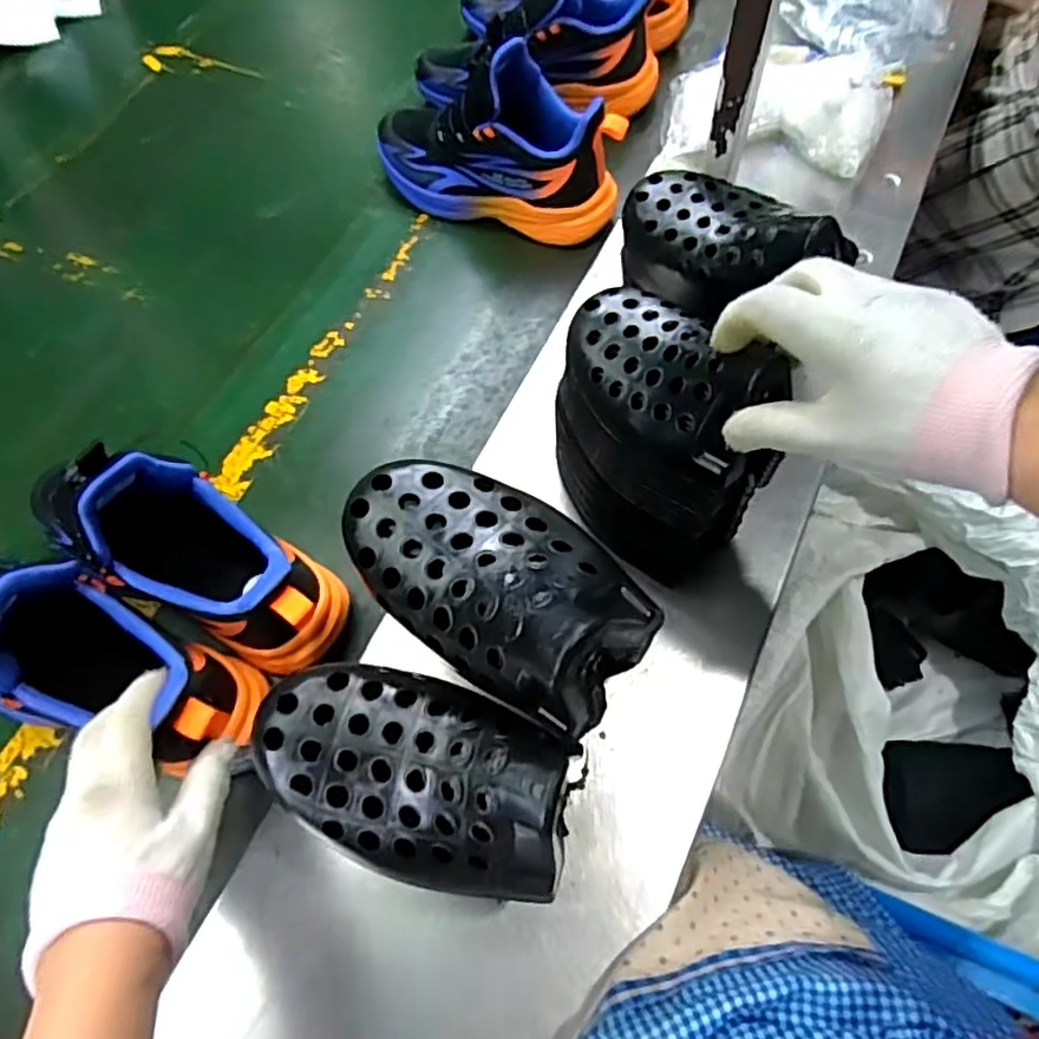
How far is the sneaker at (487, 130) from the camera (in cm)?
63.7
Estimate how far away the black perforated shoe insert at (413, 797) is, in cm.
30.1
